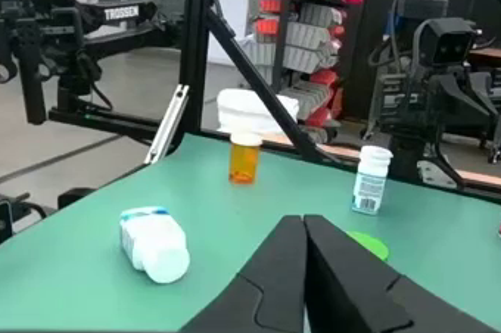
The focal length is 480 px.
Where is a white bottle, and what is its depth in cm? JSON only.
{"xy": [375, 155], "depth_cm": 61.5}
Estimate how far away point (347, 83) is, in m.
4.088
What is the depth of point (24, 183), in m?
2.686
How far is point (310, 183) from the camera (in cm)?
70.9
